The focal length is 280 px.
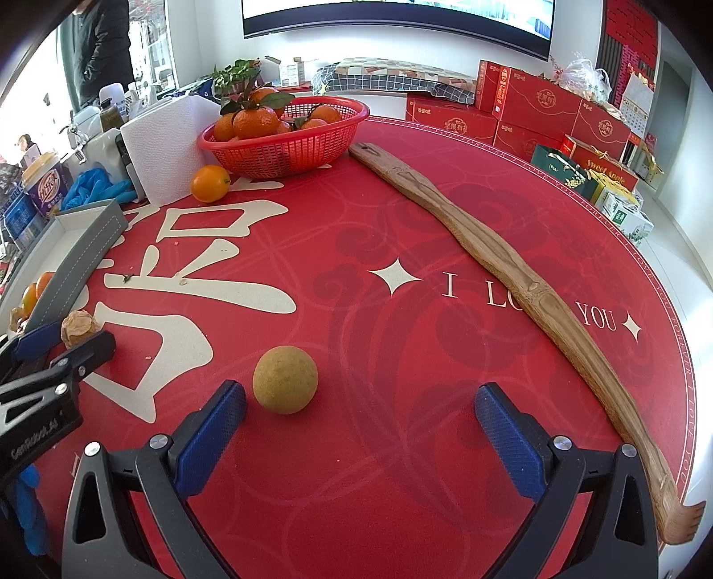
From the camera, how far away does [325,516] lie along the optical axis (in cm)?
8.3

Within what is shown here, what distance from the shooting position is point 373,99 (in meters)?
1.141

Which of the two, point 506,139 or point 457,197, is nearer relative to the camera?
point 457,197

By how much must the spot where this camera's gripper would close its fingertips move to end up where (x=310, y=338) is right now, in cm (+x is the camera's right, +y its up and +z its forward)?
(-2.5, 2.0, 0.2)

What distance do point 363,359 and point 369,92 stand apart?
1.492 m

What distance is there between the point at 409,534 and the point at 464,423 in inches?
2.10

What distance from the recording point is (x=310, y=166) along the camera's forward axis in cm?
21.8

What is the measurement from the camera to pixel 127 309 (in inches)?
5.50

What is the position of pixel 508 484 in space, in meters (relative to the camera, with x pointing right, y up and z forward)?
(0.064, -0.077, 0.087)

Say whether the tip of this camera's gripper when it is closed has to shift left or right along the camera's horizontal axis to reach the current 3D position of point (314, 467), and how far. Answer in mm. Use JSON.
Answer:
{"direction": "left", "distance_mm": 19}

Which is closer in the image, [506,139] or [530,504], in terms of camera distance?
[530,504]

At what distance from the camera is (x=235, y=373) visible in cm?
11.9

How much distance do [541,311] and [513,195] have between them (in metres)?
0.148

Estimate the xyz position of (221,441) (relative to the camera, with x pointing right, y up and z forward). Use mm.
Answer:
(-50, -49, 82)

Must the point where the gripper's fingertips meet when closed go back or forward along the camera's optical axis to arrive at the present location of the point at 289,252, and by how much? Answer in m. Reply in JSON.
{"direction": "forward", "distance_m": 0.036}

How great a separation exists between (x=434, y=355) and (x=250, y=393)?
0.286 ft

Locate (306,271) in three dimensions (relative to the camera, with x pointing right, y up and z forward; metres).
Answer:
(-0.030, 0.020, 0.157)

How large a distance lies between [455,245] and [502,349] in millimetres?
78

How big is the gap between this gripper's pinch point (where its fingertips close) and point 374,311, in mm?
35

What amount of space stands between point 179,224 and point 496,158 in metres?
0.351

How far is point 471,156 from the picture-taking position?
0.270m

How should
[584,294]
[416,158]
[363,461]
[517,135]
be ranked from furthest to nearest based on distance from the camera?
[517,135]
[416,158]
[584,294]
[363,461]

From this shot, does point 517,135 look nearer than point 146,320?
No

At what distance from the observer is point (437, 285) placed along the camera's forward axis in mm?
151

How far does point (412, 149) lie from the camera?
0.268 metres

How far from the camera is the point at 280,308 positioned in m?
0.141

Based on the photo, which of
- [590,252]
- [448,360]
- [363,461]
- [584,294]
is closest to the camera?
[363,461]
